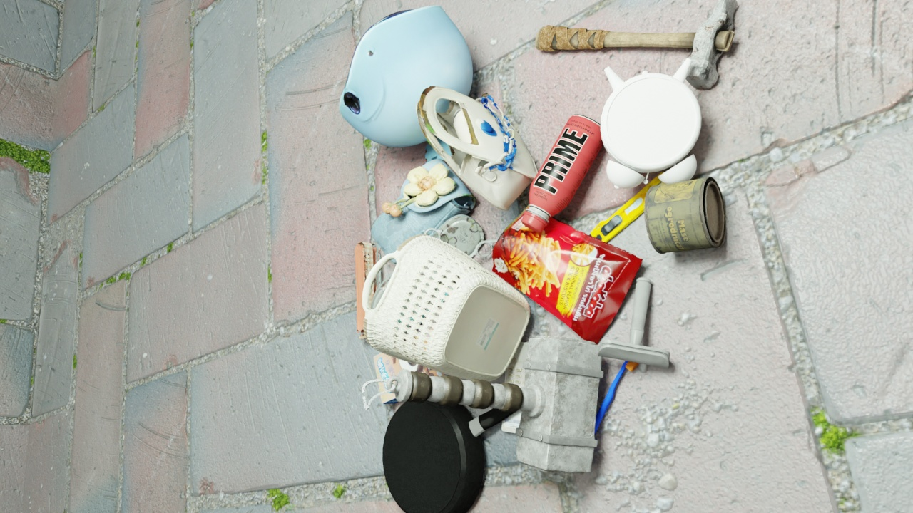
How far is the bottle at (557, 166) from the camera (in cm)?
95.5
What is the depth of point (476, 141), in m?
0.950
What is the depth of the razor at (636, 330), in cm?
86.7
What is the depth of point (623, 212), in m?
0.913
